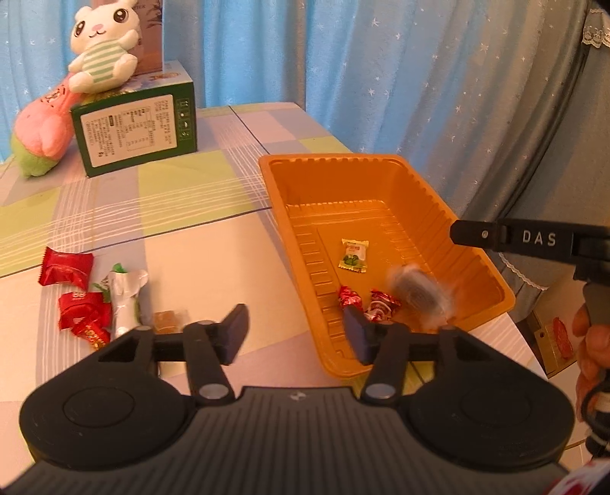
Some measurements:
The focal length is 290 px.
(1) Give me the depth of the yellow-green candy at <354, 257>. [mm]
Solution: 310 millimeters
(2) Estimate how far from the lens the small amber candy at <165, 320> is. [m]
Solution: 0.231 meters
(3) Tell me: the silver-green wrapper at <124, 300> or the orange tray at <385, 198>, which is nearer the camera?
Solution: the silver-green wrapper
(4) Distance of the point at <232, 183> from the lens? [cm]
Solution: 39.6 centimeters
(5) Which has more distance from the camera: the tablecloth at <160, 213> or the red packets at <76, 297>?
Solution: the tablecloth
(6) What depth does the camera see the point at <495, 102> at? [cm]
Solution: 71.4 centimeters
